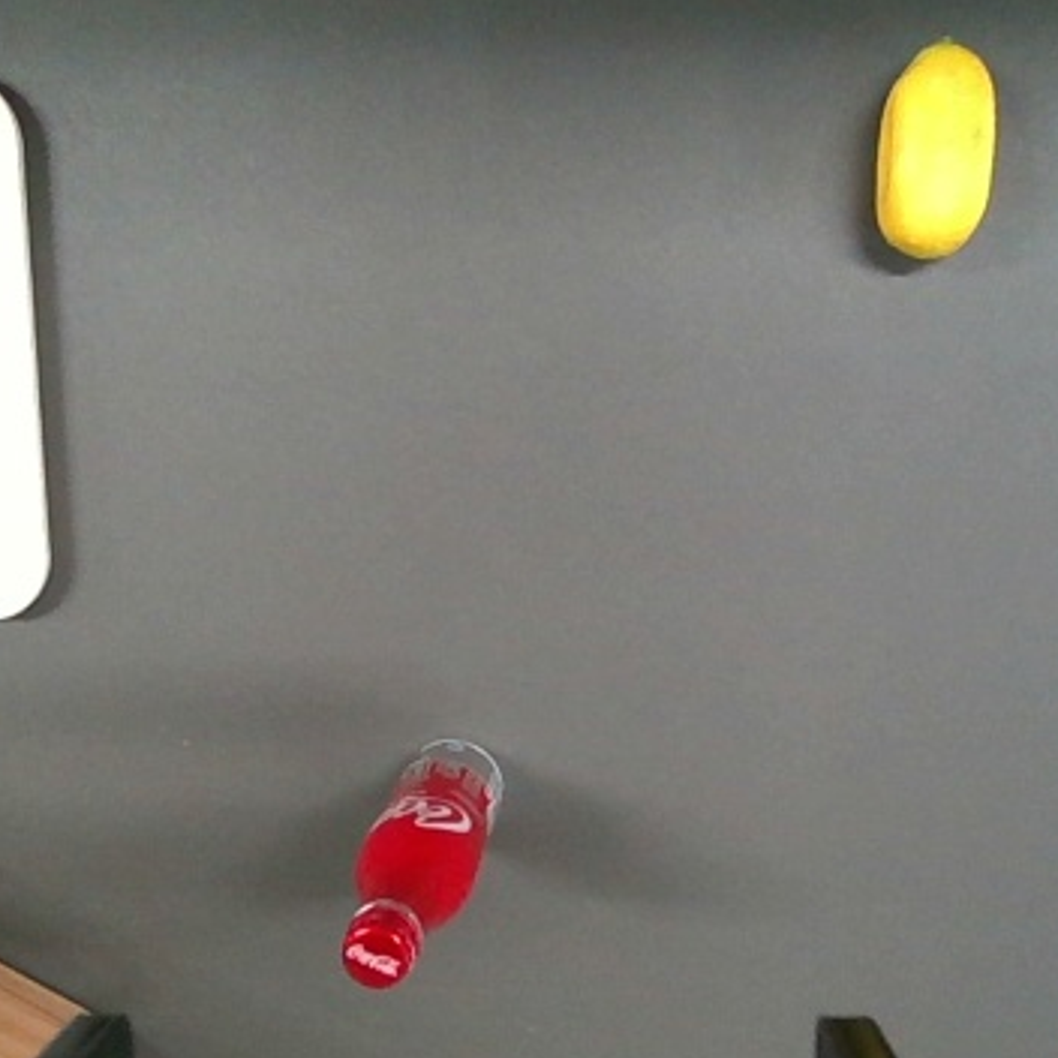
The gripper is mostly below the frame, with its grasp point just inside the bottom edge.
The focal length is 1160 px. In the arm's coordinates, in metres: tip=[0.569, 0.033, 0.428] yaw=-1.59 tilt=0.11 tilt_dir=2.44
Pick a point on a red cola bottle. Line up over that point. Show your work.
Red cola bottle: pixel (416, 864)
Spot straight below the gripper: (577, 565)
Error right in the image ≈ -0.064 m
Error up in the image ≈ -0.106 m
Image right, in the arm's axes = (cos(yaw), sin(yaw)) = (cos(-1.59), sin(-1.59)) = (-0.019, -1.000)
Image up, in the arm's axes = (-sin(yaw), cos(yaw)) = (1.000, -0.019)
Move = error right · image right + error up · image up = -0.064 · (-0.019, -1.000) + (-0.106) · (1.000, -0.019) = (-0.105, 0.066) m
Goal = tip + move = (0.569, 0.033) + (-0.105, 0.066) = (0.464, 0.099) m
Distance to move = √((-0.105)² + 0.066²) = 0.124 m
Lined up already (within 0.02 m)? 0.124 ≥ 0.02, so no
